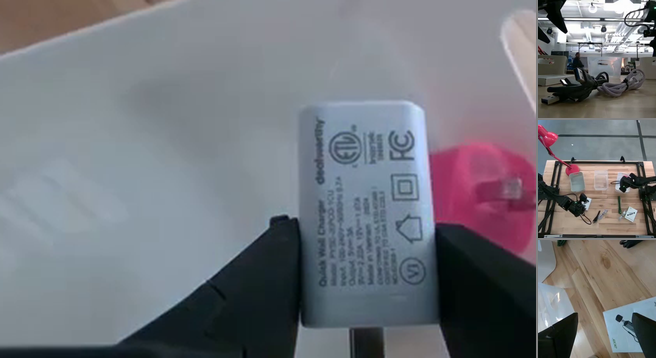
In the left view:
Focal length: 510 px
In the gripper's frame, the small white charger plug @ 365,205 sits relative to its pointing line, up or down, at 0.01 m up.
